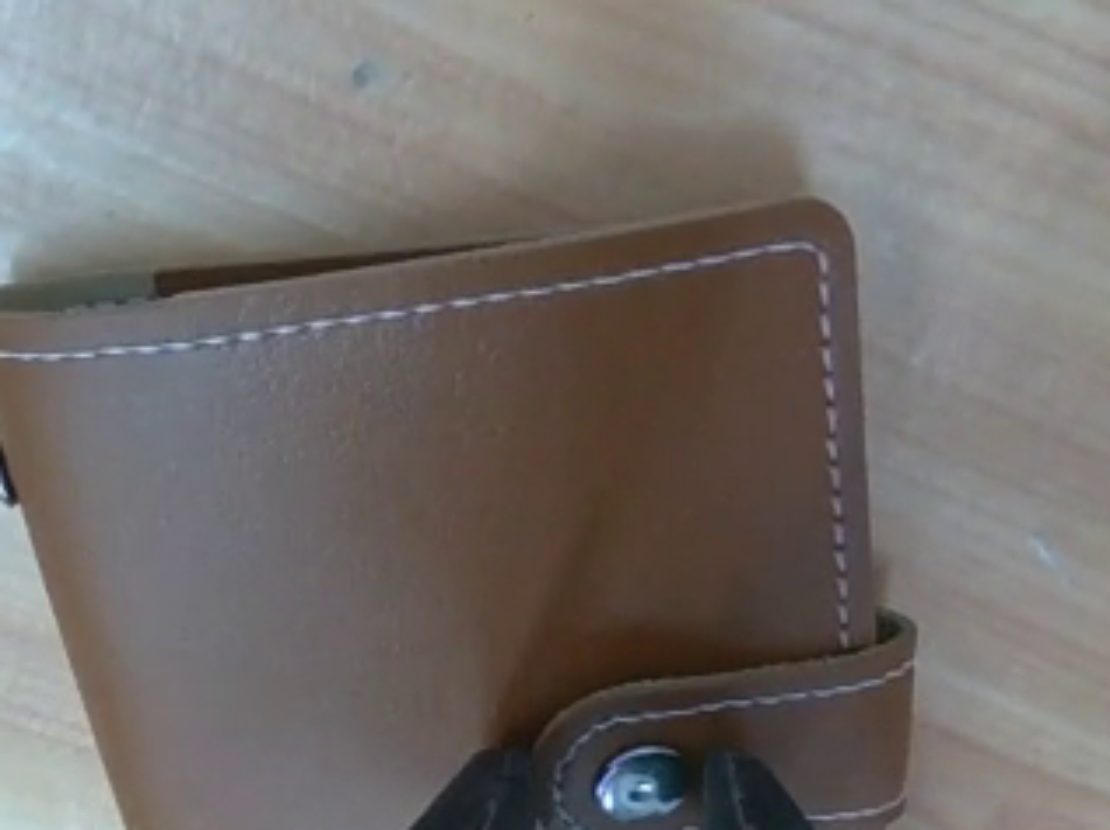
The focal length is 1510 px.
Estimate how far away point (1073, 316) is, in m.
0.15
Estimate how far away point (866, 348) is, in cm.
14.7
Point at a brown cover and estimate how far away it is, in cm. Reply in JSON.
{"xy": [446, 492], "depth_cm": 13.7}
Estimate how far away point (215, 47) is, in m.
0.13
